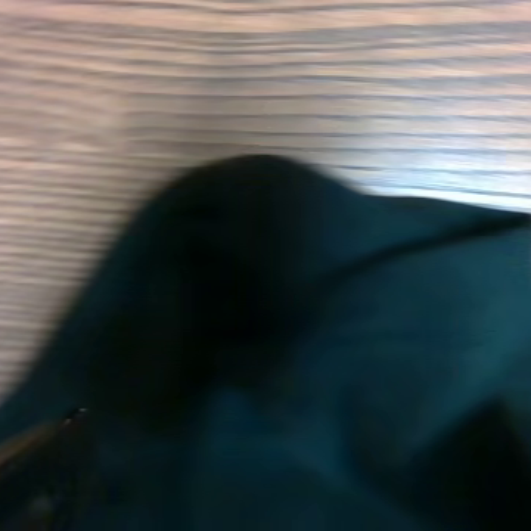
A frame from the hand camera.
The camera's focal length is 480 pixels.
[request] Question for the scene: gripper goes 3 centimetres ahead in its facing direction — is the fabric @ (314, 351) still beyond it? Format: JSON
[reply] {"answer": true}
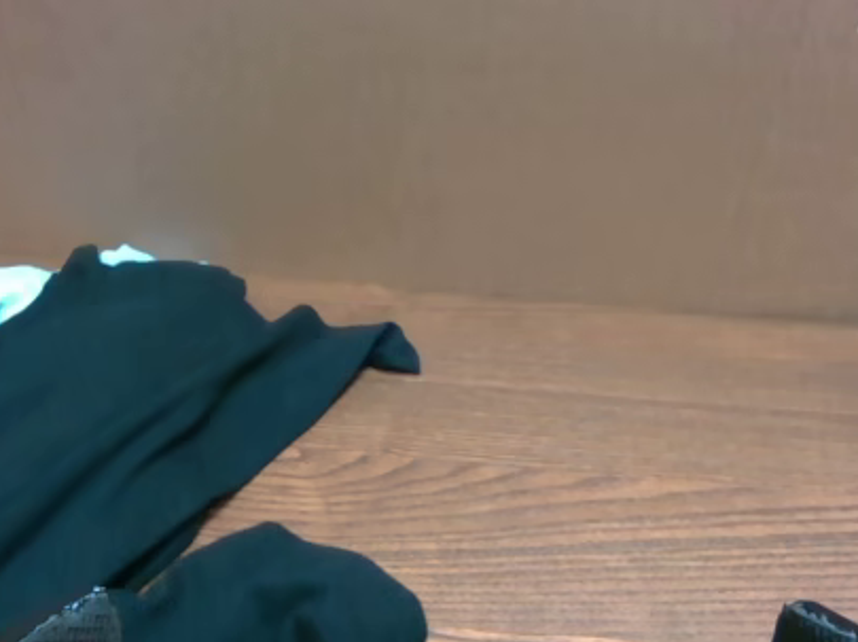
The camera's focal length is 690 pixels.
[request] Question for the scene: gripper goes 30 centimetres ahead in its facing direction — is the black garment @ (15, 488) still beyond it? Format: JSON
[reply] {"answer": false}
